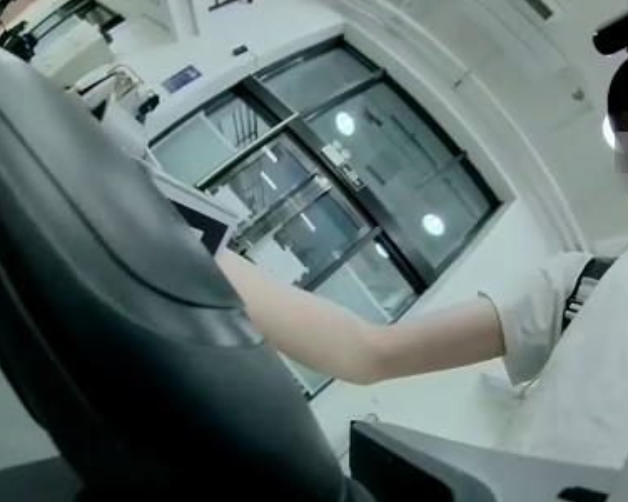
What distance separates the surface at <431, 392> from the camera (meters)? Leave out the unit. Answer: 2.414
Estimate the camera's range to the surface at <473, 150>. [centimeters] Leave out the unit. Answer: 331.8
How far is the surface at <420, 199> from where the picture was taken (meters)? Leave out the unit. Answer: 3.303
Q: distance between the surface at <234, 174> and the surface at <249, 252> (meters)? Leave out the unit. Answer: 0.996
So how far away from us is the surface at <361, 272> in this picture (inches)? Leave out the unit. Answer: 114.6
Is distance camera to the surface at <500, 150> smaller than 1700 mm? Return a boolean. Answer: false
